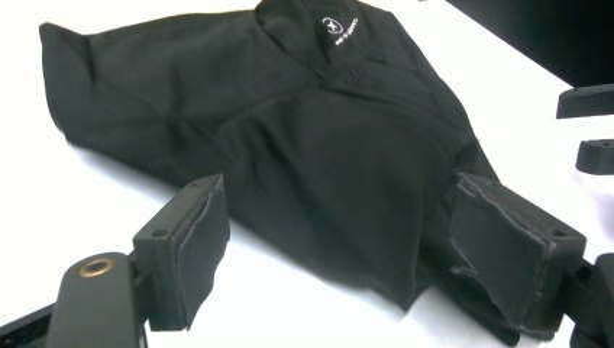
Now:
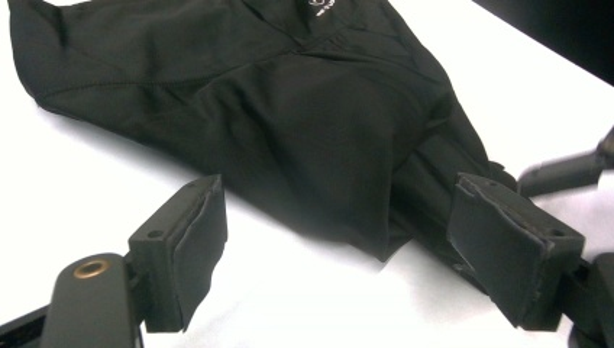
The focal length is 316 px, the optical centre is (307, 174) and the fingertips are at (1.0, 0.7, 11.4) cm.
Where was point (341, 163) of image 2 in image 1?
[366, 209]
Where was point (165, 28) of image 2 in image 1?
[190, 58]
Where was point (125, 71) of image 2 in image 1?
[152, 106]
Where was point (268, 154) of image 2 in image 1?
[293, 197]
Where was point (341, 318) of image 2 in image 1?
out of view
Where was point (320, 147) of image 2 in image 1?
[345, 192]
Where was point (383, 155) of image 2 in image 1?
[409, 205]
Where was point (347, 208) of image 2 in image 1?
[370, 254]
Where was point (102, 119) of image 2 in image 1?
[131, 157]
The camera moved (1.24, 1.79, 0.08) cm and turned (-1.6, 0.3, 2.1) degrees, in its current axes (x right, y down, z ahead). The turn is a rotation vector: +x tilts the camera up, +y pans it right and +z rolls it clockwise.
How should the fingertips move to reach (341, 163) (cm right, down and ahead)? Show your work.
In image 1: (366, 209)
Lens distortion: small
Without the rotation = (366, 209) rotated by (1.6, -0.3, -2.1) degrees = (365, 198)
Parallax in y = 198 − 163 = 35 px
Pixels from centre = 198 − 174 = 24 px
Depth = (focal length × move down − pixels from centre × move ahead) / parallax = (316 × 1.79 − 24 × 0.08) / 35 = (565.64 − 1.92) / 35 = 563.72 / 35 = 16.1 cm
Right of the camera = (x − centre x) × depth / focal length = (341 − 307) × 16.1 / 316 = 1.7 cm
Down from the camera = (y − centre y) × depth / focal length = (163 − 174) × 16.1 / 316 = -0.6 cm
Offset = (right, down, depth) − fingertips = (1.7, -0.6, 16.1) − (1.0, 0.7, 11.4) = (0.7, -1.3, 4.7) cm
Between the fingers? no
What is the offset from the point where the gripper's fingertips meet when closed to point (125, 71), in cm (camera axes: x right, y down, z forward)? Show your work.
In image 1: (152, 106)
Lens distortion: small
Without the rotation = (152, 106) rotated by (1.6, -0.3, -2.1) degrees = (146, 102)
Parallax in y = 102 − 71 = 31 px
Pixels from centre = 102 − 174 = -72 px
Depth = (focal length × move down − pixels from centre × move ahead) / parallax = (316 × 1.79 − (-72) × 0.08) / 31 = (565.64 − (-5.76)) / 31 = 571.4 / 31 = 18.4 cm
Right of the camera ≈ -10.7 cm
Down from the camera ≈ -6.1 cm
Offset = (right, down, depth) − fingertips = (-10.7, -6.1, 18.4) − (1.0, 0.7, 11.4) = (-11.7, -6.8, 7.0) cm
Between the fingers? no
